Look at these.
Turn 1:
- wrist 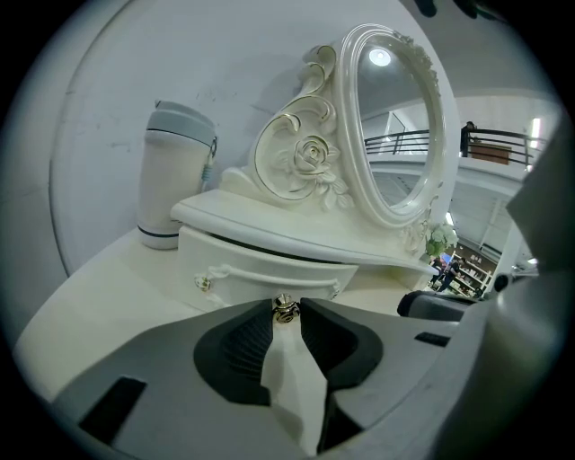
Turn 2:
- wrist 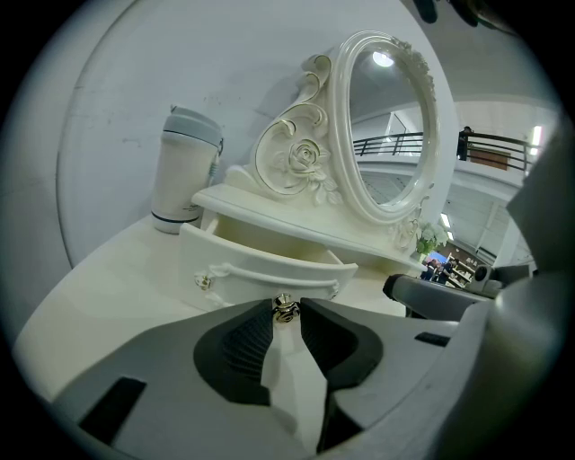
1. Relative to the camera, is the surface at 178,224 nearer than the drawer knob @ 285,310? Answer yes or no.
no
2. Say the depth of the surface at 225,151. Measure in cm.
24.0
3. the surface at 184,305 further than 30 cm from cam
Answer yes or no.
no
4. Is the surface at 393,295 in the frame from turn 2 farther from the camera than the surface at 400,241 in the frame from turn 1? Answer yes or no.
no
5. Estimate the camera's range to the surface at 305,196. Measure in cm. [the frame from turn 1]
23.0
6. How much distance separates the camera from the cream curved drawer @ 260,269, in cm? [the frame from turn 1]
10.3
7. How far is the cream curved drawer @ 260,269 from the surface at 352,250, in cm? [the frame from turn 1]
9.3
